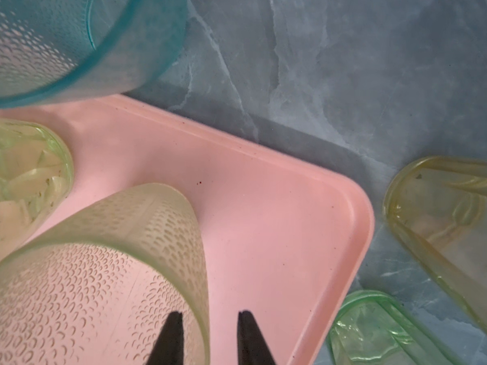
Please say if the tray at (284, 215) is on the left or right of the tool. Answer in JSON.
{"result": "right"}
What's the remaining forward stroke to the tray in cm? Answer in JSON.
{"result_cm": 8.6}
